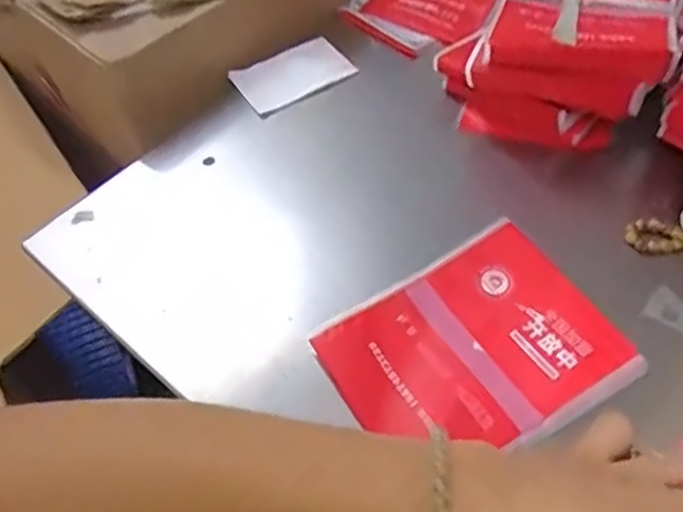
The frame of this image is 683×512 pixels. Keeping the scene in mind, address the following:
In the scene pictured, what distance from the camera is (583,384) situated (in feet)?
1.226

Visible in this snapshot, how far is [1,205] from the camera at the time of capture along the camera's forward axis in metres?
1.144

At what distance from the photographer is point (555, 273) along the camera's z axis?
42.1 cm

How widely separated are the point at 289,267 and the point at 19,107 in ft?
1.986

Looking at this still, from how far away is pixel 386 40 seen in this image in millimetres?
587

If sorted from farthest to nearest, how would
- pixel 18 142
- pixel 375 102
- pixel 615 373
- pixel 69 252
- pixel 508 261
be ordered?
pixel 18 142
pixel 375 102
pixel 69 252
pixel 508 261
pixel 615 373

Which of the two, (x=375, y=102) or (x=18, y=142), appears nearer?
(x=375, y=102)

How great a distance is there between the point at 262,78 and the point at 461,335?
30.0 centimetres

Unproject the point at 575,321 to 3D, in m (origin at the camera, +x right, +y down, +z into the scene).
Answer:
(0.144, 0.040, 0.400)

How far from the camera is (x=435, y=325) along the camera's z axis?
0.409 meters

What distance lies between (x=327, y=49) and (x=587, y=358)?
35.3 cm

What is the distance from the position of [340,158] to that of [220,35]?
0.502 ft

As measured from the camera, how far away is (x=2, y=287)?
1282 millimetres

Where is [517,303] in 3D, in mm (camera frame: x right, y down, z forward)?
(112, 30, 413)

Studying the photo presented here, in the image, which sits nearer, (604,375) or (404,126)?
(604,375)

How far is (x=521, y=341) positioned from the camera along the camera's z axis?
0.397 meters

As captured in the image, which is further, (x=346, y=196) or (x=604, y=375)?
(x=346, y=196)

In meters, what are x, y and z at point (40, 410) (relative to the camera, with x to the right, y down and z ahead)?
(-0.121, 0.062, 0.262)

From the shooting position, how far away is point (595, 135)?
49.8cm

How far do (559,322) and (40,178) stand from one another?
1006 mm

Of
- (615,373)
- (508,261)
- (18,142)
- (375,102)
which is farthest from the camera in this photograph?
(18,142)

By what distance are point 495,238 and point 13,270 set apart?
44.14 inches

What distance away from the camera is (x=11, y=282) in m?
1.282
